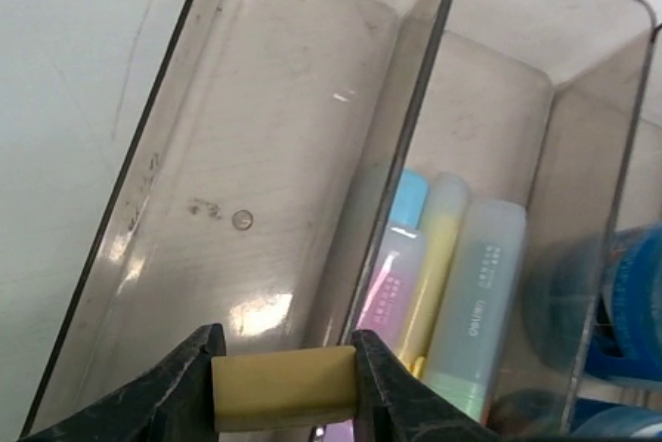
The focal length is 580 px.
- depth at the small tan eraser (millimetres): 123
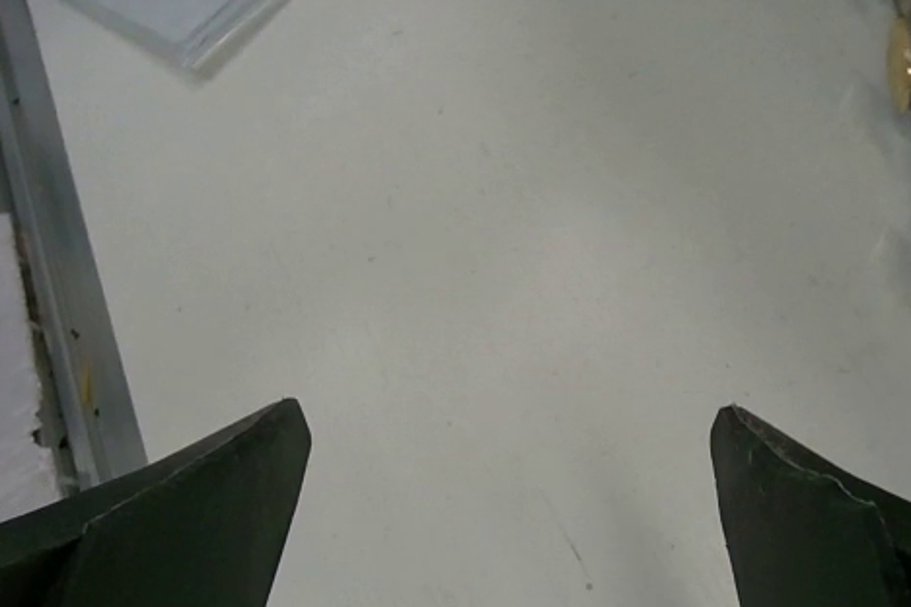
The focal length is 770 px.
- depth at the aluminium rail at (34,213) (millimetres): 437
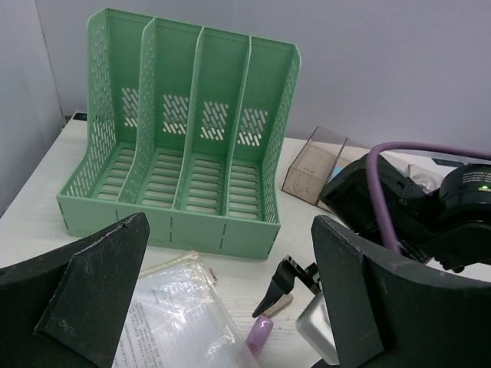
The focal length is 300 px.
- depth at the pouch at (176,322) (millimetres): 400
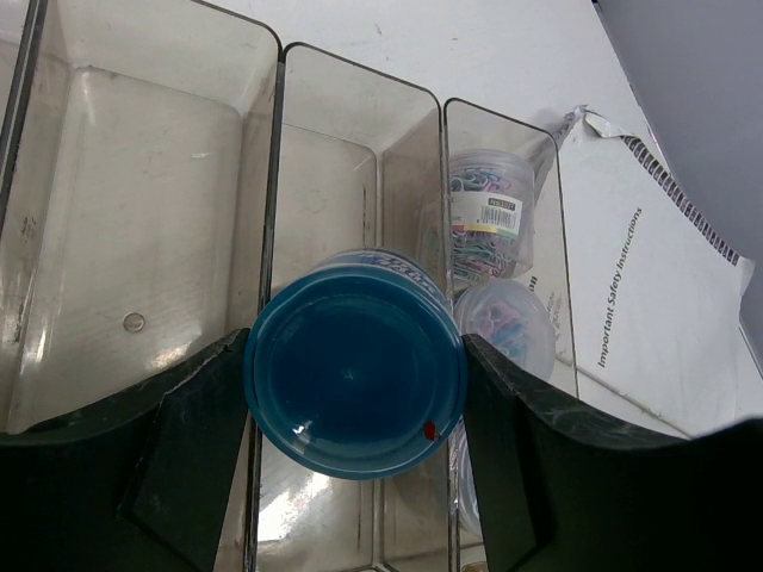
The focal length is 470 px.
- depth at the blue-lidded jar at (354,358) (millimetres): 131
